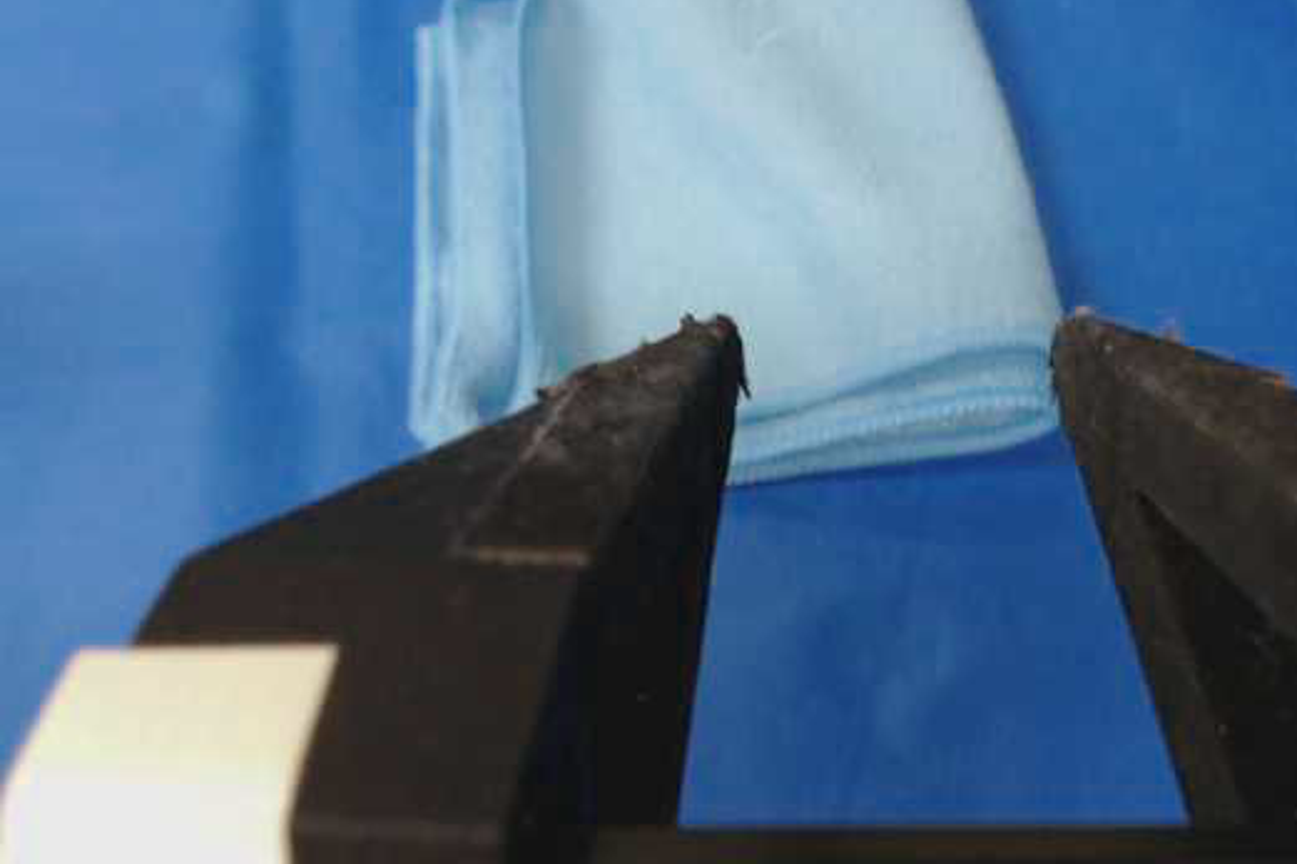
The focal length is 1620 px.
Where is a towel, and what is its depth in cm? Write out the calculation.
Position in the image: (765, 140)
Edges: (416, 235), (1029, 192)
Apparent size = sqrt((1029 - 416)^2 + (235 - 192)^2) = 615 px
Real size: about 14.8 cm
Distance = focal length * real size / apparent size = 1620 * 14.8 / 615 = 39.0 cm
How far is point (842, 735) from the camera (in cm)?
31.8
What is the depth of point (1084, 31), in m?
0.44
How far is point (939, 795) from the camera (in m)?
0.31
